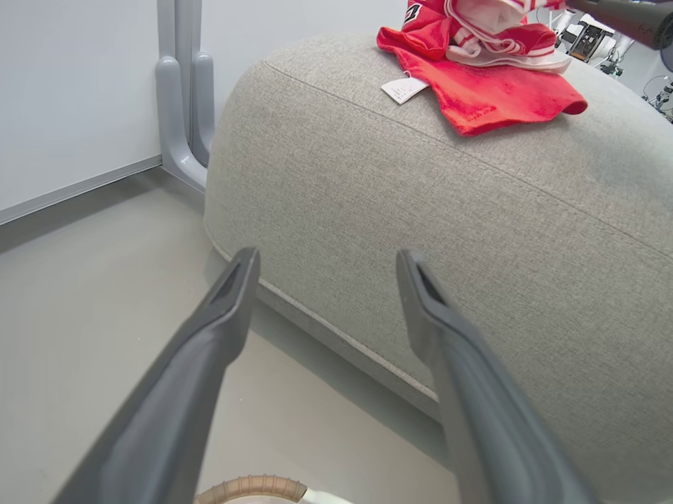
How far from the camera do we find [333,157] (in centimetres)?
27.3

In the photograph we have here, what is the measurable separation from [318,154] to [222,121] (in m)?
0.123

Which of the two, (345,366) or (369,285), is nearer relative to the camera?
(369,285)

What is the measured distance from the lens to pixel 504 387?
6.6cm

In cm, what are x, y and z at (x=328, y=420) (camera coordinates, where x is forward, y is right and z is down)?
(40.6, -0.9, 19.7)

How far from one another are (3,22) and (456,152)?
1.466 ft

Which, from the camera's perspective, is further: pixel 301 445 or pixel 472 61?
pixel 301 445

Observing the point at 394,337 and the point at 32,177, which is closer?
the point at 394,337

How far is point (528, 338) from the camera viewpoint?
10.20 inches

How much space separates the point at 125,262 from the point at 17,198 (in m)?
0.151

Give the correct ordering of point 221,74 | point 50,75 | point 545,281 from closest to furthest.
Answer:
point 545,281 → point 50,75 → point 221,74

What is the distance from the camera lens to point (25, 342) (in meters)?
0.362

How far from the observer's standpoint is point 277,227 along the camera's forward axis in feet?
1.056

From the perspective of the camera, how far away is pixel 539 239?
0.780 feet

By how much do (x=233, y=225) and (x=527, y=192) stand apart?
0.873 ft

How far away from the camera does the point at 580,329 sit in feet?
0.794

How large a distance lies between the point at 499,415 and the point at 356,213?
22.4cm

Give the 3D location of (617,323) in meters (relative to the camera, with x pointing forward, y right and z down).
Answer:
(0.234, 0.188, 0.048)

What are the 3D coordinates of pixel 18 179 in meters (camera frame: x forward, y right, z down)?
(0.384, -0.389, -0.089)

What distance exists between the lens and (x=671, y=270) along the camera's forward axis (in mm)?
225

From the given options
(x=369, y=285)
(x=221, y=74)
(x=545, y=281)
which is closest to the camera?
(x=545, y=281)

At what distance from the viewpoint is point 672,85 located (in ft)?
7.629

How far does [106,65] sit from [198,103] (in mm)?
163
